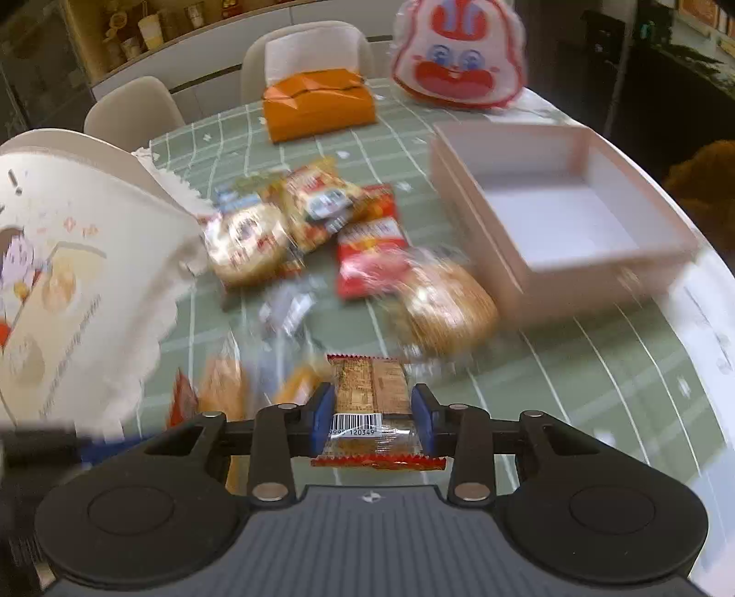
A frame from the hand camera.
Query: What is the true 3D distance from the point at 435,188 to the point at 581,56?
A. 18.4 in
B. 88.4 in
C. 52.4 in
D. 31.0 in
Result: B
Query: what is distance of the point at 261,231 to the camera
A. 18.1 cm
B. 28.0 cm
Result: B
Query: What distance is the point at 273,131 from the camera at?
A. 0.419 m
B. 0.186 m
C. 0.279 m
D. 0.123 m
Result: A
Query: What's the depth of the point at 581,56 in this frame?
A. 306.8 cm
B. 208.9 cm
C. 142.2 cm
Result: C
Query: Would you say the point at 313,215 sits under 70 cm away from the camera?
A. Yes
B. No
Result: A
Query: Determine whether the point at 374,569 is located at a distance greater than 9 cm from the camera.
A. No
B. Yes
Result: A
